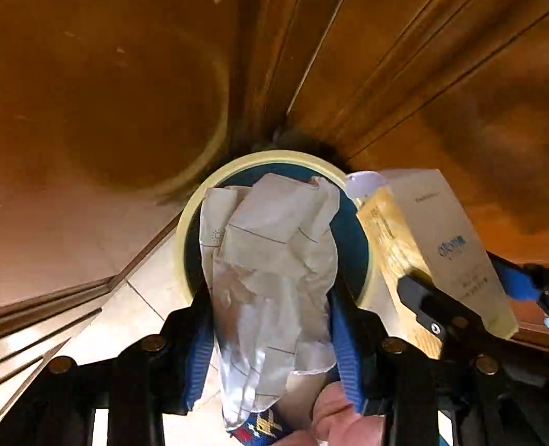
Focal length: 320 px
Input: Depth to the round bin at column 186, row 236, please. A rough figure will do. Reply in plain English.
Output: The round bin at column 186, row 236 has a depth from the camera of 32 cm.
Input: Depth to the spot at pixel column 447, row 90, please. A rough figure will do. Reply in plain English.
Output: The spot at pixel column 447, row 90 has a depth from the camera of 18 cm.
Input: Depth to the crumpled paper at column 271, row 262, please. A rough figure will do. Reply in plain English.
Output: The crumpled paper at column 271, row 262 has a depth from the camera of 10 cm.
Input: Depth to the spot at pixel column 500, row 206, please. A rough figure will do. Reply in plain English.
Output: The spot at pixel column 500, row 206 has a depth from the camera of 21 cm.
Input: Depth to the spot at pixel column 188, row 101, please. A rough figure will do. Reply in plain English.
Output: The spot at pixel column 188, row 101 has a depth from the camera of 16 cm.
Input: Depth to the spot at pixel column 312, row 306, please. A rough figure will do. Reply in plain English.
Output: The spot at pixel column 312, row 306 has a depth from the camera of 10 cm.
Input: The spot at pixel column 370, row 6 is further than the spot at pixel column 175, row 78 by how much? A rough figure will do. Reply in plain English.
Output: From the viewpoint, the spot at pixel column 370, row 6 is farther than the spot at pixel column 175, row 78 by approximately 4 cm.
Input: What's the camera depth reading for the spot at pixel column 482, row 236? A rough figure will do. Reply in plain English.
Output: Looking through the camera, the spot at pixel column 482, row 236 is about 26 cm away.
